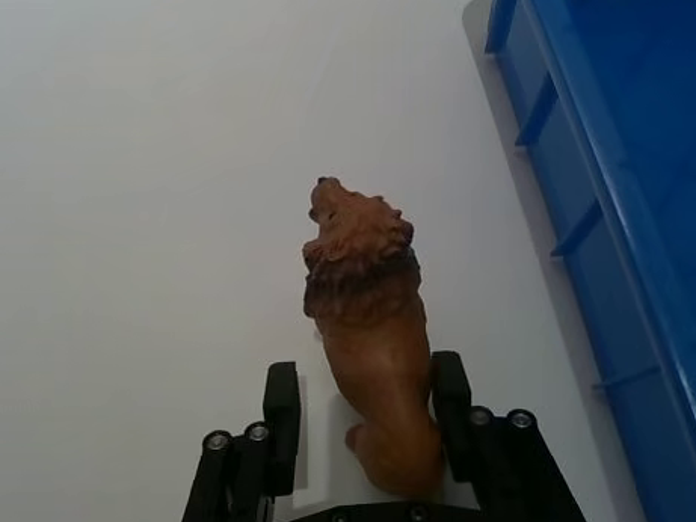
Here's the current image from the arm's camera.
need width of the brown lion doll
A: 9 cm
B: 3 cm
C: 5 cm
B
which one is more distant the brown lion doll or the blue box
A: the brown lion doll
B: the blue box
B
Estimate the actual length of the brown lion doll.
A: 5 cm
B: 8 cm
B
